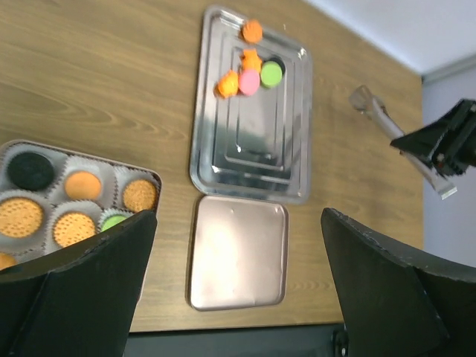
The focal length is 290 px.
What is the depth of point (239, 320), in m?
0.493
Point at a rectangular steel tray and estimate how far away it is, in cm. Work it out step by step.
Location: (251, 141)
Edges: (247, 197), (263, 26)
Size in the image = sqrt((263 - 247)**2 + (197 - 26)**2) = 172 px
True size ~ 34.5 cm
Distance = focal length * true size / size in the image = 290 * 34.5 / 172 = 58.2 cm
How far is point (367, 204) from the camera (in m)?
0.696
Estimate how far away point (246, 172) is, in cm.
53.2
